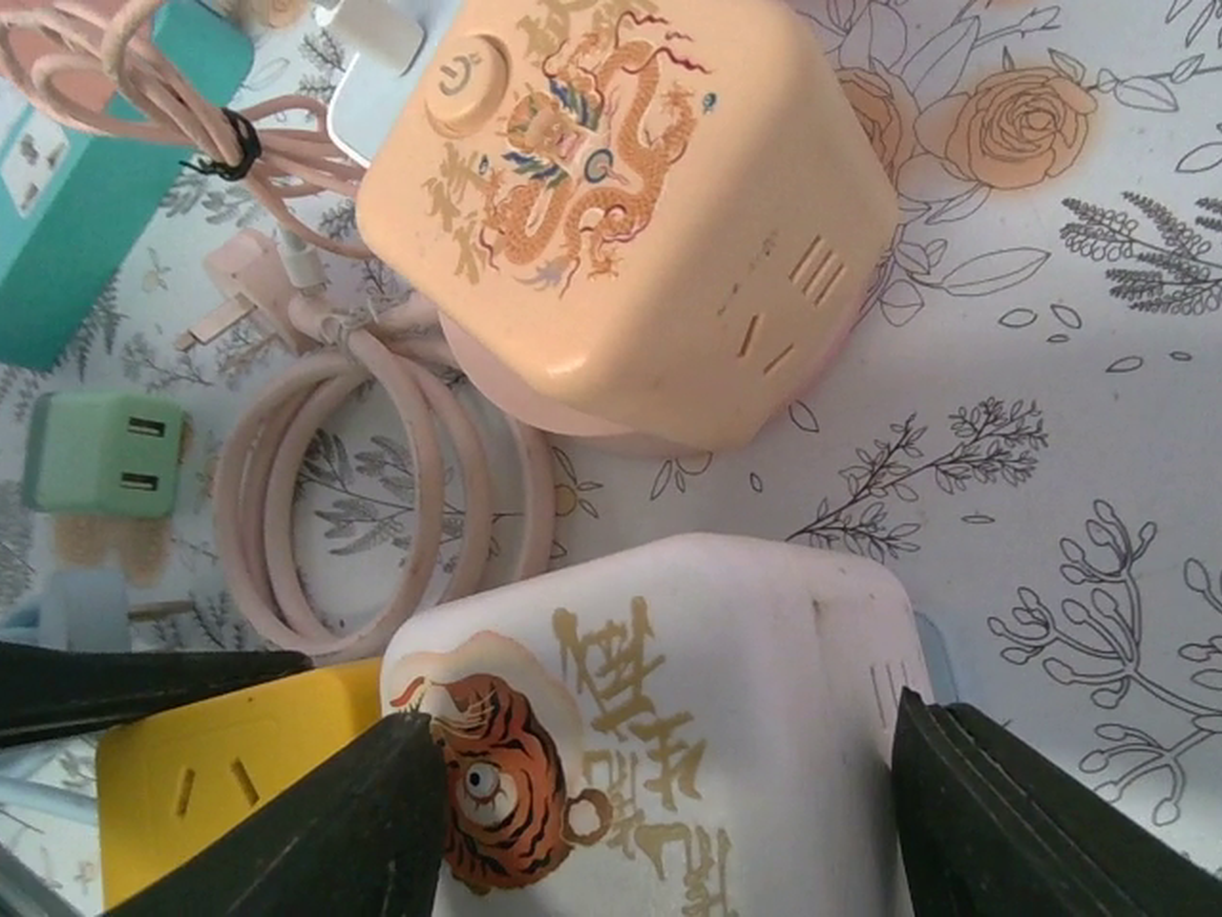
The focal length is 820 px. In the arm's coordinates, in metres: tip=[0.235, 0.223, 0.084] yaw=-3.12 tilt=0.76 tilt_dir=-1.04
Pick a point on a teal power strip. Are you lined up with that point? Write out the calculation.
Teal power strip: at (56, 218)
Where the gripper would land if lowered straight down: (686, 757)
Error right in the image ≈ -0.270 m
Error up in the image ≈ 0.159 m
Image right, in the arm's axes = (cos(yaw), sin(yaw)) = (cos(-3.12), sin(-3.12)) = (-1.000, -0.022)
Image up, in the arm's axes = (-sin(yaw), cos(yaw)) = (0.022, -1.000)
Move = error right × image right + error up × image up = -0.270 × (-1.000, -0.022) + 0.159 × (0.022, -1.000) = (0.273, -0.153) m
Target = tip + move = (0.235, 0.223) + (0.273, -0.153) = (0.508, 0.070) m
Length of the move = √(0.273² + (-0.153)²) = 0.313 m
Lined up (within 0.02 m)? 0.313 ≥ 0.02, so no
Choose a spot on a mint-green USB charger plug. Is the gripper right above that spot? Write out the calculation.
Mint-green USB charger plug: at (107, 434)
Where the gripper would land if lowered straight down: (686, 757)
Error right in the image ≈ -0.228 m
Error up in the image ≈ 0.076 m
Image right, in the arm's axes = (cos(yaw), sin(yaw)) = (cos(-3.12), sin(-3.12)) = (-1.000, -0.022)
Image up, in the arm's axes = (-sin(yaw), cos(yaw)) = (0.022, -1.000)
Move = error right × image right + error up × image up = -0.228 × (-1.000, -0.022) + 0.076 × (0.022, -1.000) = (0.230, -0.071) m
Target = tip + move = (0.235, 0.223) + (0.230, -0.071) = (0.465, 0.152) m
Length of the move = √(0.230² + (-0.071)²) = 0.241 m
Lined up (within 0.02 m)? 0.241 ≥ 0.02, so no
